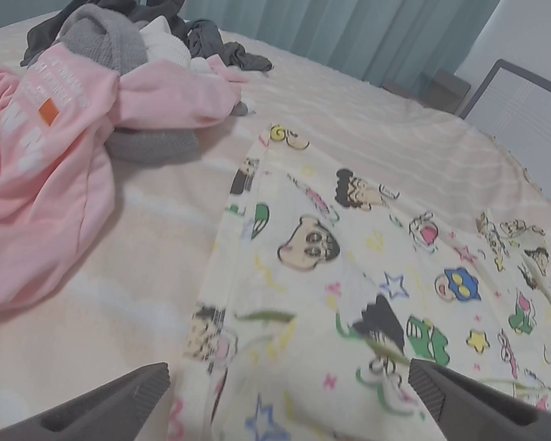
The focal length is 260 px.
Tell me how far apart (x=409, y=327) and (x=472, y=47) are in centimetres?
178.2

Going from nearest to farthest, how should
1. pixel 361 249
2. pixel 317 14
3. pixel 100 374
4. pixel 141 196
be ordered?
pixel 100 374 → pixel 141 196 → pixel 361 249 → pixel 317 14

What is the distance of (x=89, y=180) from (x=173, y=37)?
20.1 centimetres

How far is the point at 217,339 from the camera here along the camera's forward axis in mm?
126

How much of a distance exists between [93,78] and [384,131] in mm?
512

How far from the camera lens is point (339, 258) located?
0.187 m

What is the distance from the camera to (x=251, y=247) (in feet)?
0.581

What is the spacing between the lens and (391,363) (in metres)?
0.132

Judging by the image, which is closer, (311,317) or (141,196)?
(311,317)

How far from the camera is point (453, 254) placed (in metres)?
0.242

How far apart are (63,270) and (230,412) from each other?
0.383 ft

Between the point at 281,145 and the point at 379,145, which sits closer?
the point at 281,145

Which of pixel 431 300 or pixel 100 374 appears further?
pixel 431 300

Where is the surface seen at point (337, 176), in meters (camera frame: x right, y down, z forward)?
(0.064, -0.047, 0.264)

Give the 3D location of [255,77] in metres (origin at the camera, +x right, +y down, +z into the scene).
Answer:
(-0.044, -0.300, 0.503)

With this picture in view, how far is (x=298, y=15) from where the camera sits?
1.086 meters

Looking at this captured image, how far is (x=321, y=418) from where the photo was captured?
0.103 metres

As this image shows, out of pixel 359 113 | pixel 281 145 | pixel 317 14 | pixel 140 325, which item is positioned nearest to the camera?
pixel 140 325

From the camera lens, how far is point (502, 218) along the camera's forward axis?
385 mm

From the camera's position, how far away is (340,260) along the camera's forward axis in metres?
0.186

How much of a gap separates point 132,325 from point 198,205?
0.333ft

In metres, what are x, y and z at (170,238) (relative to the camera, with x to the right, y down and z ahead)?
(-0.071, 0.011, 0.166)

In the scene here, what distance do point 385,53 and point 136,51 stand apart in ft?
4.919
